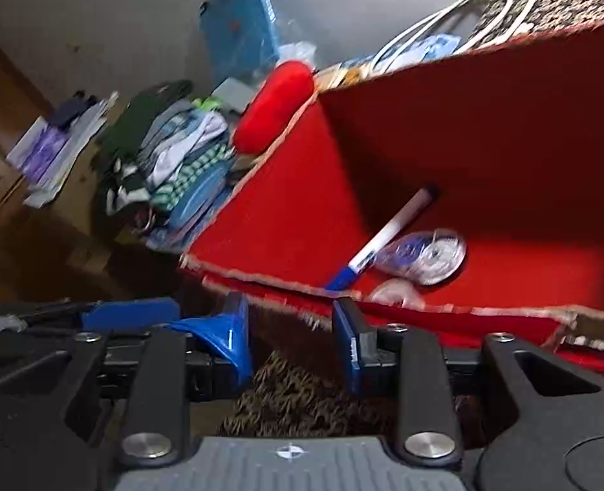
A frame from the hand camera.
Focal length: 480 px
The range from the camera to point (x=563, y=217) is 11.7 inches.
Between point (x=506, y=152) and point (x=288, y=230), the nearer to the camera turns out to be point (x=506, y=152).
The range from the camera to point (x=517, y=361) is 3.3 inches.
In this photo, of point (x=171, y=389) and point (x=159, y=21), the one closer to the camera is point (x=171, y=389).
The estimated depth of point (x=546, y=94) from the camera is 10.1 inches.
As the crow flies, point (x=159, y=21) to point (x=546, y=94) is 44.9 inches.
